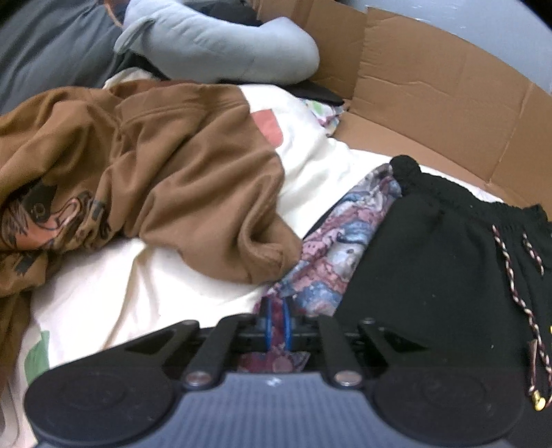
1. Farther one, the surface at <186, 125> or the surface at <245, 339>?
surface at <186, 125>
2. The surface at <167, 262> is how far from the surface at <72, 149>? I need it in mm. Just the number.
127
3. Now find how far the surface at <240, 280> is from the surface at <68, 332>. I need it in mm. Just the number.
142
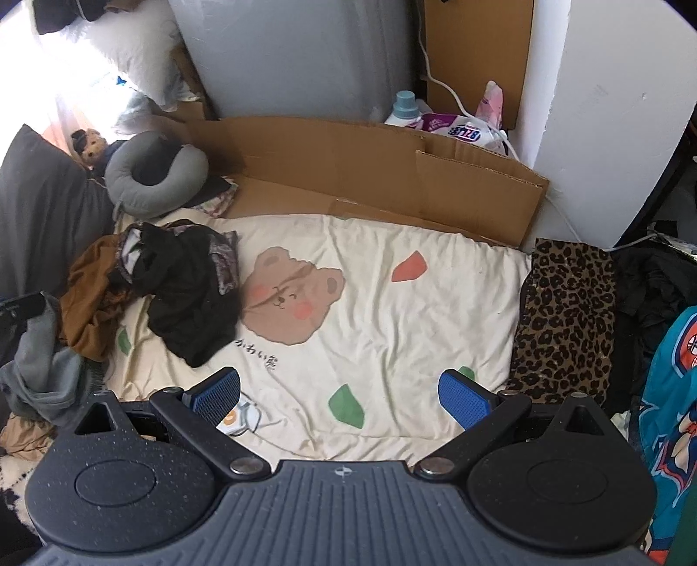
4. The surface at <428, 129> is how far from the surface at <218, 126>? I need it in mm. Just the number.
523
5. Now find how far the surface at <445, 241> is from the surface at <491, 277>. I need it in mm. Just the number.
125
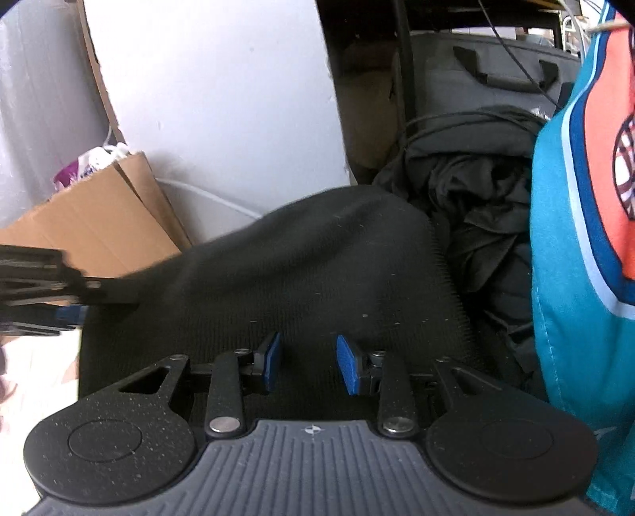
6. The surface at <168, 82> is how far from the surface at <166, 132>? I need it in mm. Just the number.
58
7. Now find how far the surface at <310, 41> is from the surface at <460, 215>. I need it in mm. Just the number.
215
